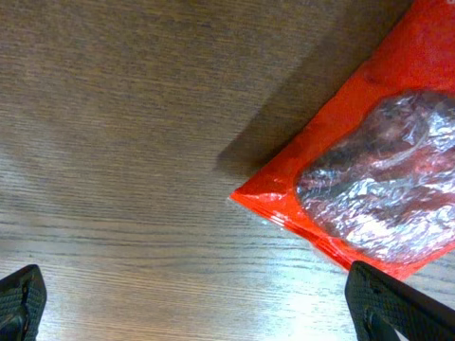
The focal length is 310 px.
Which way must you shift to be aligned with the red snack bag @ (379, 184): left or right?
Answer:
right
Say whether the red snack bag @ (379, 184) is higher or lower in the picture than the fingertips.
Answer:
Higher.
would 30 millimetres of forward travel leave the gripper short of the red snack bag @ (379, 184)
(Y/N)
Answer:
Y.
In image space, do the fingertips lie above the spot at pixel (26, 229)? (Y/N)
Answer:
N.
